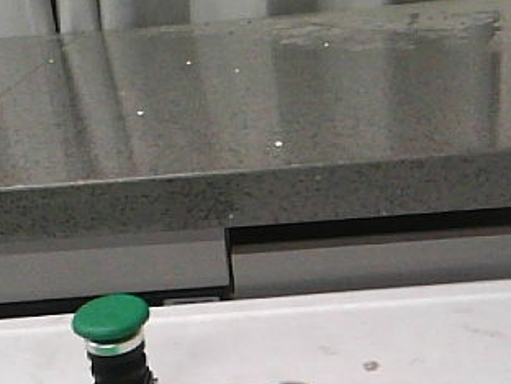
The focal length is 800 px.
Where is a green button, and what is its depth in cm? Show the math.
Pixel: (113, 317)
Edges: (74, 318), (148, 318)
Size in pixels = 148 − 74 = 74 px
Physical size ≈ 3.7 cm
Distance = focal length × physical size / size in pixels = 800 × 3.7 / 74 = 40.0 cm
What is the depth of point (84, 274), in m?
0.558
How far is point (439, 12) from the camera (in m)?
0.996
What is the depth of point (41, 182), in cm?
52.7
